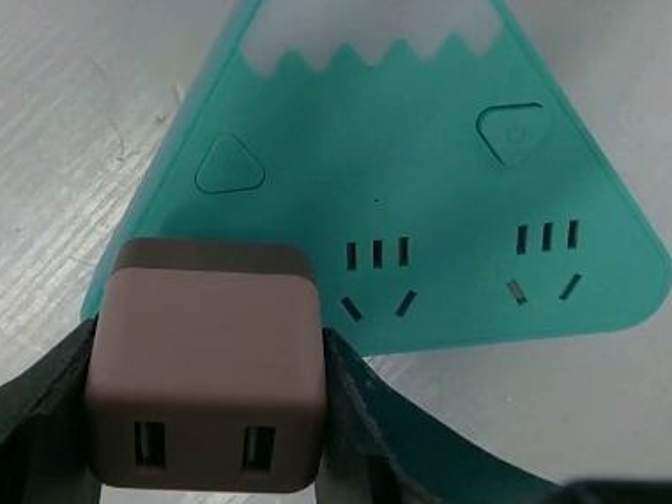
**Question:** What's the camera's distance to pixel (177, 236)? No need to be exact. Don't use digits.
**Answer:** sixteen centimetres

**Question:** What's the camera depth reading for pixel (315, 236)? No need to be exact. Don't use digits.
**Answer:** sixteen centimetres

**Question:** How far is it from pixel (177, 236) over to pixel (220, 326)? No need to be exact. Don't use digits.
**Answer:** five centimetres

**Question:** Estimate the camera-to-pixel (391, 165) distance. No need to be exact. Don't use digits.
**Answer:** sixteen centimetres

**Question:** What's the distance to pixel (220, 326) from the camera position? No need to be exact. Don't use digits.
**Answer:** twelve centimetres

